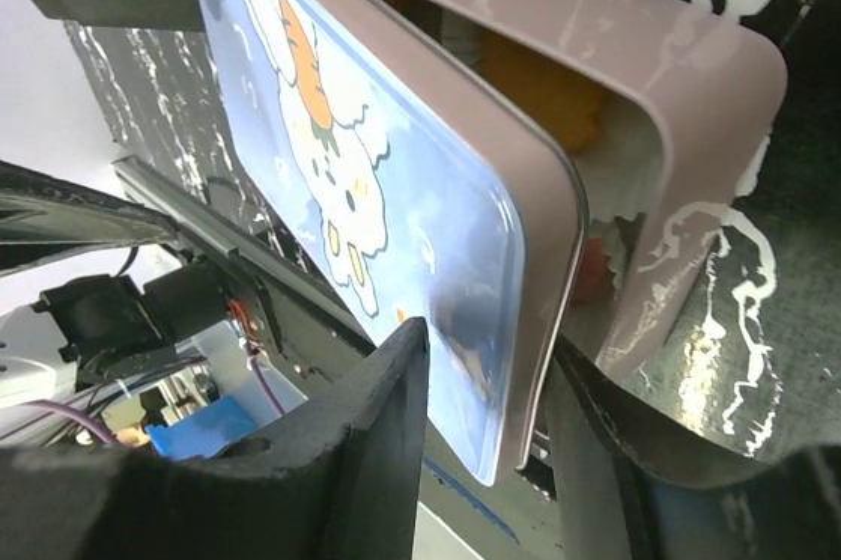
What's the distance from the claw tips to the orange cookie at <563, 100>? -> 7.2 cm
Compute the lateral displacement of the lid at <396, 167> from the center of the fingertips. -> Left 1.8 cm
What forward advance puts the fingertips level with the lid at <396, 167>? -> 2.1 cm
